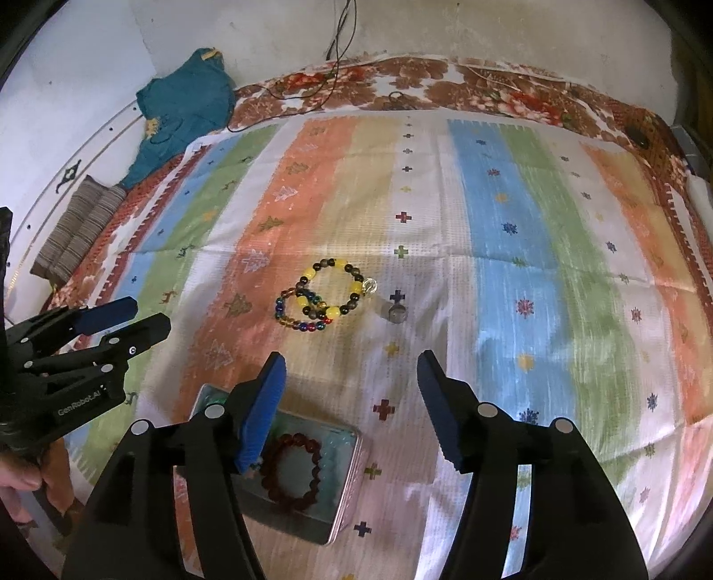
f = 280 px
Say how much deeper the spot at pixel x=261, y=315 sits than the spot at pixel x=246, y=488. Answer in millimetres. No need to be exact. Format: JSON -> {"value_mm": 106}
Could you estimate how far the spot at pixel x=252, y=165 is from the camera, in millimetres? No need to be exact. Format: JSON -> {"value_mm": 478}
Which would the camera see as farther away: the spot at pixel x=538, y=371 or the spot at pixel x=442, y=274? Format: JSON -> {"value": "spot at pixel x=442, y=274"}
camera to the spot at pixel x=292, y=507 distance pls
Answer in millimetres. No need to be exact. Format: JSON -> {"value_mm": 185}
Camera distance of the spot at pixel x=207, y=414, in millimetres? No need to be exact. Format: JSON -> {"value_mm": 71}
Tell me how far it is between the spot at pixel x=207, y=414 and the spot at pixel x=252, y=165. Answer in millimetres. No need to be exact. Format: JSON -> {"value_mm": 525}
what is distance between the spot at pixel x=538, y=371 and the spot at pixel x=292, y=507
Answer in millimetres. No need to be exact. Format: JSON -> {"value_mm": 264}
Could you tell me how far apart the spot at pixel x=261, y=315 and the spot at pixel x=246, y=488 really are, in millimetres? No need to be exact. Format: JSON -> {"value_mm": 191}
